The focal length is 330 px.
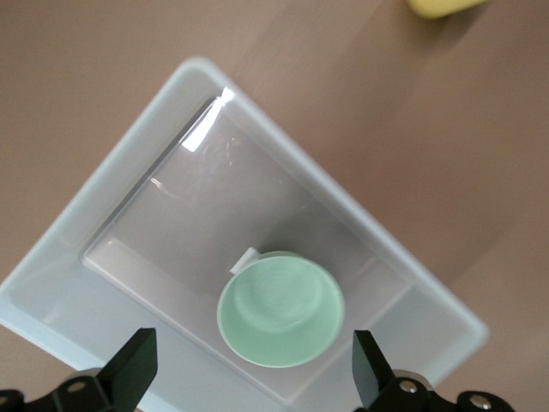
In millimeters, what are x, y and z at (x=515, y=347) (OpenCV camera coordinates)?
(292, 168, 403)

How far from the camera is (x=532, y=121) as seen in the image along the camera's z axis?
339 millimetres

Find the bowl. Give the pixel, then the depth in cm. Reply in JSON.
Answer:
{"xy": [281, 319], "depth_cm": 36.8}

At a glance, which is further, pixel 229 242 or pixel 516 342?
pixel 516 342

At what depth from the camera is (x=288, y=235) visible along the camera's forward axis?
0.347 metres

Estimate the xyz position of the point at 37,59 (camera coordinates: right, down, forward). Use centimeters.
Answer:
(-21.4, -13.4, 29.4)

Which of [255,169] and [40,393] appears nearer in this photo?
[255,169]

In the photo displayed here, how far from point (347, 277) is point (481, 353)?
8.01 inches

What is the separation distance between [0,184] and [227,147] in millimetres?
221

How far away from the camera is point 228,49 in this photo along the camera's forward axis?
0.303m

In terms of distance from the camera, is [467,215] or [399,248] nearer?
[399,248]

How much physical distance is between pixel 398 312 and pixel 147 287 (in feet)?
0.897

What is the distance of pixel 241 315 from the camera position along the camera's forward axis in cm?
36.1

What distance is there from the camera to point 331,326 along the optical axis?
32.5cm

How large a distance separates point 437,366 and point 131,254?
309mm

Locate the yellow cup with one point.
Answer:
(446, 7)

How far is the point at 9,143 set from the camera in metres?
0.309

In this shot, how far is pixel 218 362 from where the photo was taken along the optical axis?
0.366 meters

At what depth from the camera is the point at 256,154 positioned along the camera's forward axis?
325 mm

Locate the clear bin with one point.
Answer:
(111, 184)
